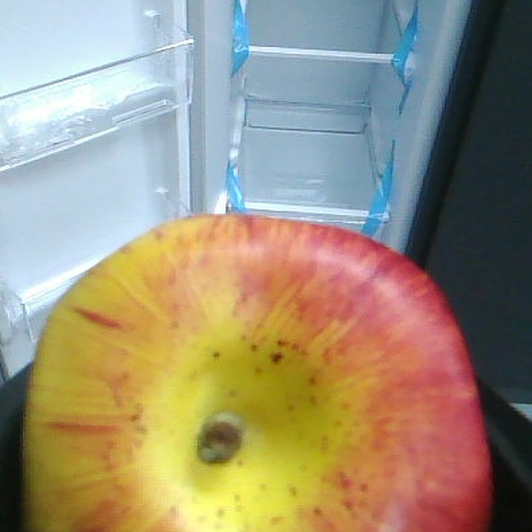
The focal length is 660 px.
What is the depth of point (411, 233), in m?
1.167
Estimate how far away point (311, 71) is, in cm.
148.2
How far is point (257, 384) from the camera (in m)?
0.092
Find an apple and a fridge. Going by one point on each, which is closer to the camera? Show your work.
Apple: pixel (254, 403), depth ≈ 9.1 cm
Fridge: pixel (89, 89), depth ≈ 73.9 cm
Compare the depths: 9.1 < 73.9
Closer to the camera: apple
